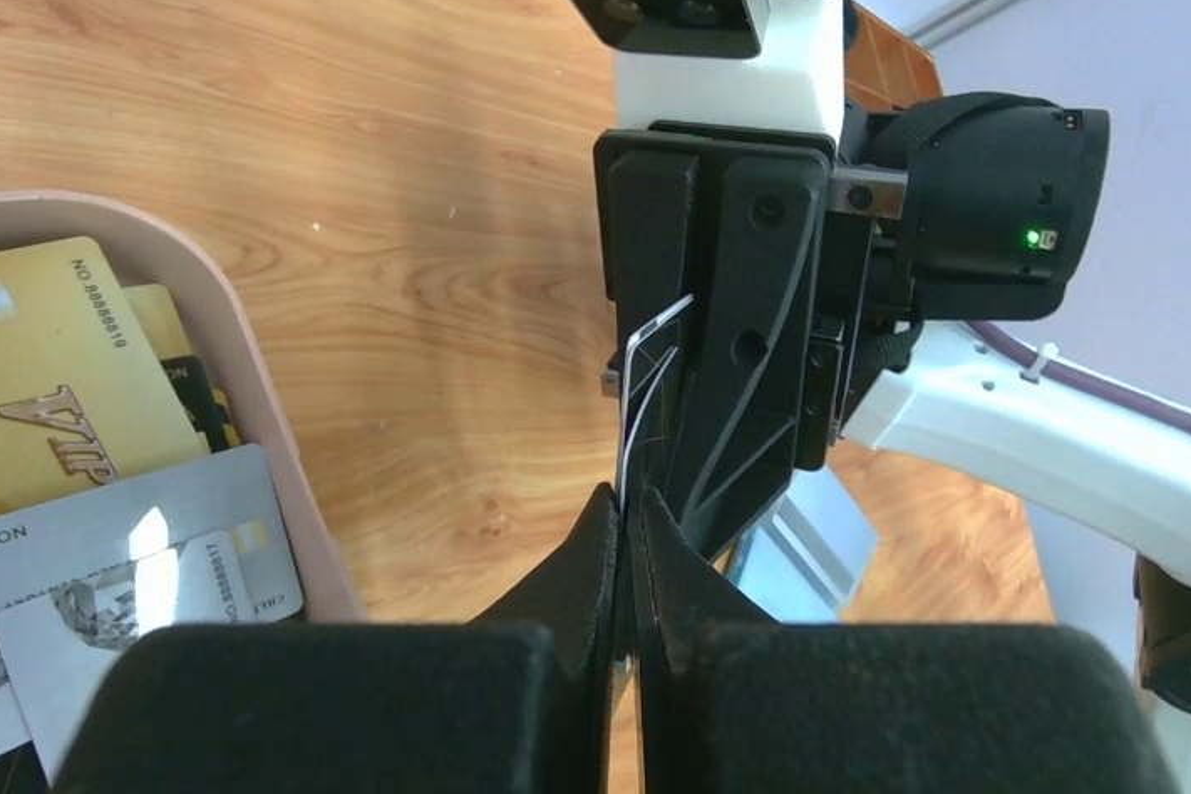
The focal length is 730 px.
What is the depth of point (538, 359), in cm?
33.6
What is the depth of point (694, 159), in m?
0.174
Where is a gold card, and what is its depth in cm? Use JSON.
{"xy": [51, 417], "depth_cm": 18.0}
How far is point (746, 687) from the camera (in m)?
0.032
